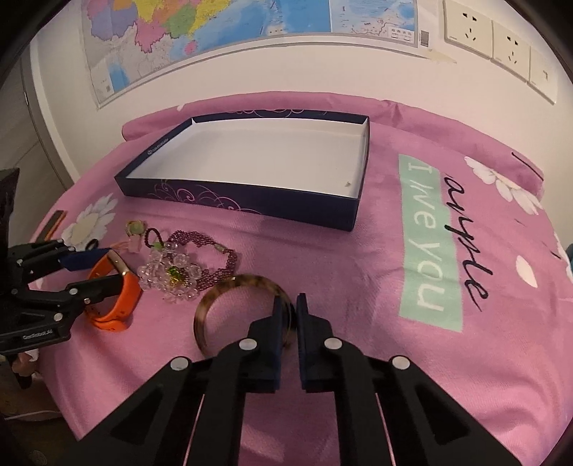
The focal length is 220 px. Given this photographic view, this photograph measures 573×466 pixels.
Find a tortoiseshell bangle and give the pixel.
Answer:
[229, 290]

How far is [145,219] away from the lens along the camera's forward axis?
0.197 meters

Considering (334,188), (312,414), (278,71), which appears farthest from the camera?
(278,71)

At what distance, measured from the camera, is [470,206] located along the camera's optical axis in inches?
6.45

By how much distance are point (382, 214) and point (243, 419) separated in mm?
176

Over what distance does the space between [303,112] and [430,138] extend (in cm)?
20.4

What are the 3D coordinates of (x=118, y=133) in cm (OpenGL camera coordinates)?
(-57.9, 39.1, -50.8)

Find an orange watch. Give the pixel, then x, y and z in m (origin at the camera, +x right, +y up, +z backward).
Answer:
(119, 305), at (-0.118, -0.040, -0.116)

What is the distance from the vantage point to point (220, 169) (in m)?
0.233

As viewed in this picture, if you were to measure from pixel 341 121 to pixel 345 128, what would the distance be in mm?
12

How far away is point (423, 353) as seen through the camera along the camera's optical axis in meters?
0.098

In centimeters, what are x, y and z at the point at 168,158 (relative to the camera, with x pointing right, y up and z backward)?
(-18.1, 13.5, -27.7)

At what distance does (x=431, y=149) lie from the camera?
22.5 cm

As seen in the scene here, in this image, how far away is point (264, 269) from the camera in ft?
0.481

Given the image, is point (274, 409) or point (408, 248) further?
point (408, 248)

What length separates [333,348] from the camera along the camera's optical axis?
0.073m

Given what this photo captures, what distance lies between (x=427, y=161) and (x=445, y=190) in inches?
2.12

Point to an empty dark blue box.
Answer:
(248, 204)

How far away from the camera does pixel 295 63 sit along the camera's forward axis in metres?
0.269

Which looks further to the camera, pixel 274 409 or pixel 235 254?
pixel 235 254
